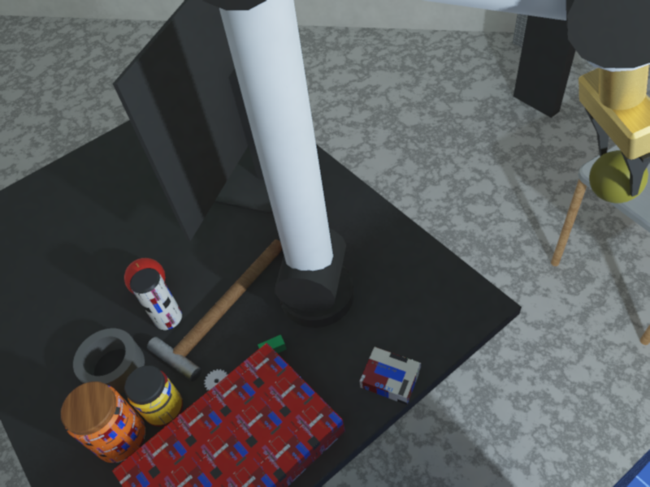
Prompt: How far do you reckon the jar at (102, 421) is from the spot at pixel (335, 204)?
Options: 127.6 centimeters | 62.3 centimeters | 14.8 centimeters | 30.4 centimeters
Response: 62.3 centimeters

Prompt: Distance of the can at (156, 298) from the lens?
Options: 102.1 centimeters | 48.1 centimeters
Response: 102.1 centimeters

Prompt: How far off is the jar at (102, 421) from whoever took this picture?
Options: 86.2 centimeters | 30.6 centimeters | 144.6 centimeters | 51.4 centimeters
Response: 86.2 centimeters

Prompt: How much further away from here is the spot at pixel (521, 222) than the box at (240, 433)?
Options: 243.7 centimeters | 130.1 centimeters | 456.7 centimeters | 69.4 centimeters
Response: 130.1 centimeters

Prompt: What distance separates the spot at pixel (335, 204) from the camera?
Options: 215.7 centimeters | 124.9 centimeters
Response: 124.9 centimeters

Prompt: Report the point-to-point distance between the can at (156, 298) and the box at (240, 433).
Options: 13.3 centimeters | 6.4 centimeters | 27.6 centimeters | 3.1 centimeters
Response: 27.6 centimeters

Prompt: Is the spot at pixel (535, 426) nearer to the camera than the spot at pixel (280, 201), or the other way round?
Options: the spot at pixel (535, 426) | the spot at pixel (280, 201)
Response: the spot at pixel (280, 201)

